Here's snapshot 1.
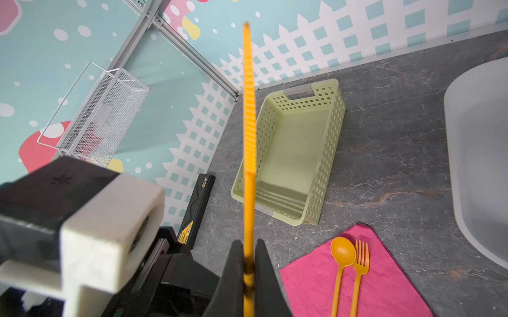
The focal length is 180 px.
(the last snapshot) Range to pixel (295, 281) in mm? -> 349 millimetres
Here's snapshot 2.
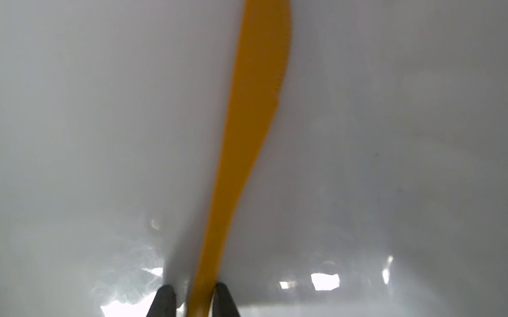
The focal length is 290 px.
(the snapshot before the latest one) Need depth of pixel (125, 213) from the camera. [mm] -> 66 millimetres
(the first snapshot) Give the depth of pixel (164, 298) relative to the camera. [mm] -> 114 millimetres
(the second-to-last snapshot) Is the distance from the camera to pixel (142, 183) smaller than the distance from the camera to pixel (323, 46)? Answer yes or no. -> yes
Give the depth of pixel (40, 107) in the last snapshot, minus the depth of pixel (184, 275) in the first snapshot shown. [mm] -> -42 millimetres
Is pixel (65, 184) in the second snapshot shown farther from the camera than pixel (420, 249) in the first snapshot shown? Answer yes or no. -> no
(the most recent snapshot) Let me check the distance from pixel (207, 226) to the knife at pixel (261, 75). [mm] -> 45 millimetres
